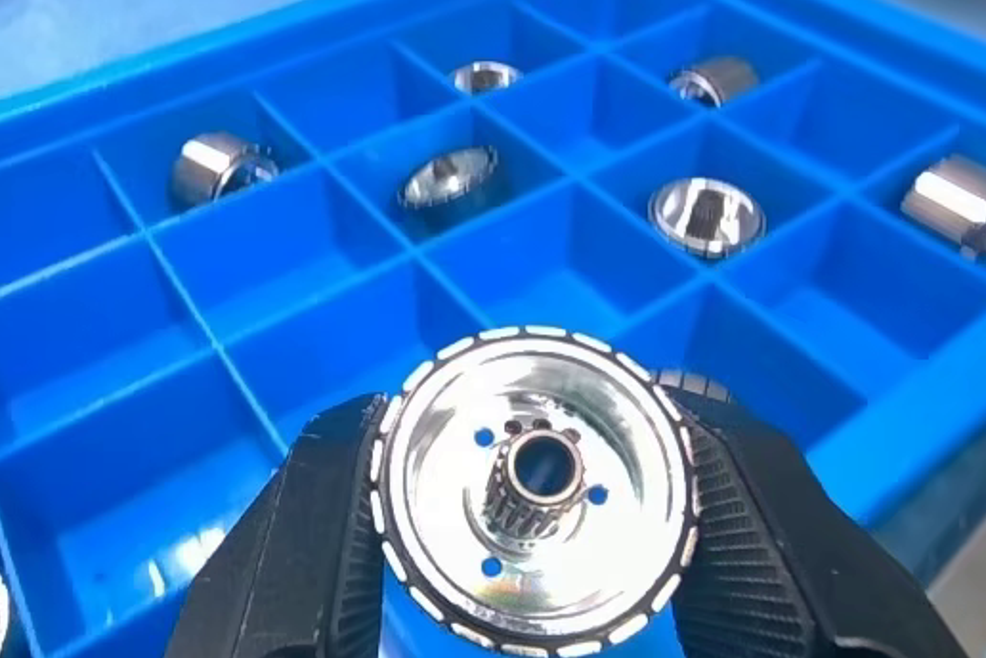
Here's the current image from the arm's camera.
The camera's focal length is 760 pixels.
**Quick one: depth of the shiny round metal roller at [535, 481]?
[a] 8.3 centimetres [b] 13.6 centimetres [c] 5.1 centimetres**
a

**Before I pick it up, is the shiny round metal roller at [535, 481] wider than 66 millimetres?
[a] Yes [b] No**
b

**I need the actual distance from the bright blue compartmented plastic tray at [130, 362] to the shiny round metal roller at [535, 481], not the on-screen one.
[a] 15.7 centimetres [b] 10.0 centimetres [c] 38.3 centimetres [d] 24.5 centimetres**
a

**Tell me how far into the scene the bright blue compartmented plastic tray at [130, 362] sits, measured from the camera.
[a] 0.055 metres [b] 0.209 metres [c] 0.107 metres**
b

